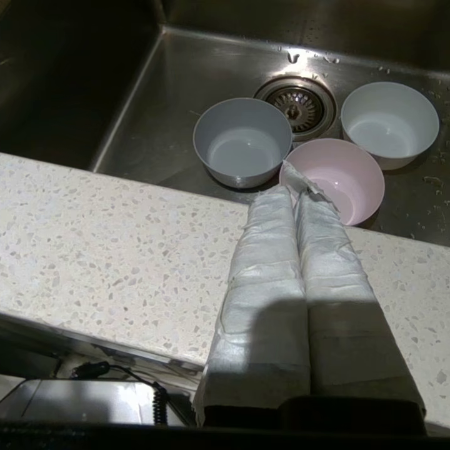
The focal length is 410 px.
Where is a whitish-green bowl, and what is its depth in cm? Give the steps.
Pixel: (389, 119)
Edge pixels: (355, 89), (424, 151)
Span in the image = √((424 - 355)² + (151 - 89)²) = 93 px
True span ≈ 12.1 cm
Distance = focal length · true span / span in the image = 410 · 12.1 / 93 = 53.3 cm
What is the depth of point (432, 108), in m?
0.518
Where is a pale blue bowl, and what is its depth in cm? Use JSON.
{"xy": [241, 141], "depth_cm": 52.9}
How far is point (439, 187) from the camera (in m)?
0.500
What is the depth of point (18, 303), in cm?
21.5
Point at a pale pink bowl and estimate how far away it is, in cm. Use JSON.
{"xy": [342, 179], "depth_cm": 48.9}
